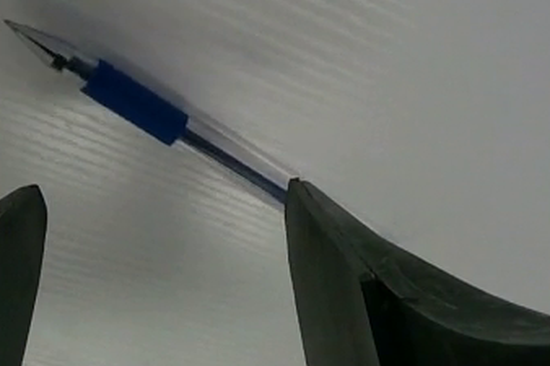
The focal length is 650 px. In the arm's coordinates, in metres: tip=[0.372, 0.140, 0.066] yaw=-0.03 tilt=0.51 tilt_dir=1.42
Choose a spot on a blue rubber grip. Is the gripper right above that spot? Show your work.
Blue rubber grip: at (109, 87)
Spot straight below the gripper: (161, 140)
Gap right in the image ≈ -0.013 m
Gap up in the image ≈ 0.016 m
Image right, in the arm's axes = (cos(yaw), sin(yaw)) = (cos(-0.03), sin(-0.03)) = (1.000, -0.030)
Image up, in the arm's axes = (-sin(yaw), cos(yaw)) = (0.030, 1.000)
Move = gap right × image right + gap up × image up = -0.013 × (1.000, -0.030) + 0.016 × (0.030, 1.000) = (-0.013, 0.016) m
Target = tip + move = (0.372, 0.140) + (-0.013, 0.016) = (0.359, 0.156) m
Length of the move = √((-0.013)² + 0.016²) = 0.021 m
Lined up (within 0.02 m)? 0.021 ≥ 0.02, so no
